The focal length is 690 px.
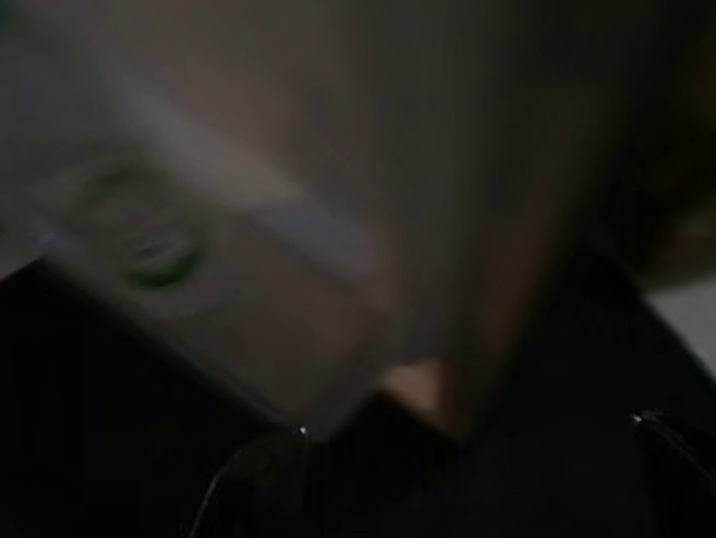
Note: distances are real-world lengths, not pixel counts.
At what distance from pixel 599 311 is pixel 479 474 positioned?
0.489 ft

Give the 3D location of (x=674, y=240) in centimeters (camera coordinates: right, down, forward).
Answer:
(20.9, -1.9, 43.7)

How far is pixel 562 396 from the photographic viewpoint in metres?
0.463

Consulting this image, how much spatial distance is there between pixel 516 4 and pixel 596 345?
1.317ft

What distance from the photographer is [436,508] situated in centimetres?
43.8

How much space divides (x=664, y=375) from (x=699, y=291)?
73 millimetres

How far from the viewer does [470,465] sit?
1.464 ft

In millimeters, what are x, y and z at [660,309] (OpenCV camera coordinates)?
(222, 30, 484)

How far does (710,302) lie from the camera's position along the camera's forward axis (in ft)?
1.584

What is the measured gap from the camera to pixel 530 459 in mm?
446

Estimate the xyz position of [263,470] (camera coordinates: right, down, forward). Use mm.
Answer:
(-12, 26, 88)

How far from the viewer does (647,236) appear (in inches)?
17.61

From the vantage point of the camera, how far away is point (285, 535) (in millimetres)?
96

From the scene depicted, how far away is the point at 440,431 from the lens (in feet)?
1.477

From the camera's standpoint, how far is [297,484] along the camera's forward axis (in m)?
0.099
